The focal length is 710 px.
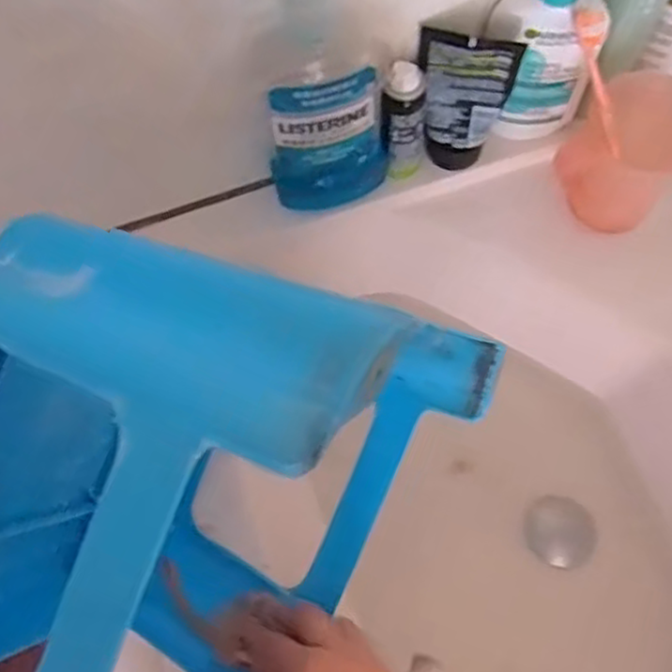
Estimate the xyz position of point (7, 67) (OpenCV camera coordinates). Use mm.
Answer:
(-189, -154, 405)

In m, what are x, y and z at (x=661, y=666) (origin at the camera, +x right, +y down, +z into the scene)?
(0.256, 0.260, 0.555)

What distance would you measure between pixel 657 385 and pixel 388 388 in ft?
0.889

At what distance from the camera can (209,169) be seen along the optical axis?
56.8 cm

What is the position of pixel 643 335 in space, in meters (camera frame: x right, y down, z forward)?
(0.263, 0.000, 0.602)

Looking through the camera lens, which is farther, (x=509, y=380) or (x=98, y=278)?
(x=509, y=380)

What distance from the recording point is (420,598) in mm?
642

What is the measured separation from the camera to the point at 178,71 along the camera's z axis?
0.456m

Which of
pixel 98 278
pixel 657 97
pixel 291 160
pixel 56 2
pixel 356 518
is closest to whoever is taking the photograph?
pixel 98 278

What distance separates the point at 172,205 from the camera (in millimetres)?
589

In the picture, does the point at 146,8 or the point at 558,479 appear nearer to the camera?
the point at 146,8

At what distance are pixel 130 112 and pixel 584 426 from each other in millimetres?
454

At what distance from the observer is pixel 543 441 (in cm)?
64.0

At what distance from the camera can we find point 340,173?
21.67 inches

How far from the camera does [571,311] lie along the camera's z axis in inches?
24.64

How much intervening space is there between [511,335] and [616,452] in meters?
0.136

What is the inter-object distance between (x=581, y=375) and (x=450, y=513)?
173 millimetres

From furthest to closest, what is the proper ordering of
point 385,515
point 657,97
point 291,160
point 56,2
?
point 385,515 > point 657,97 > point 291,160 > point 56,2

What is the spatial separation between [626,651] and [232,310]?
0.500m

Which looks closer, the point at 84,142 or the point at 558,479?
the point at 84,142

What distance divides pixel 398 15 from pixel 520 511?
430 mm

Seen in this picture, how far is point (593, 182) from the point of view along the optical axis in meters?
0.555

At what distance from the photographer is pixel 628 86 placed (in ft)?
1.973
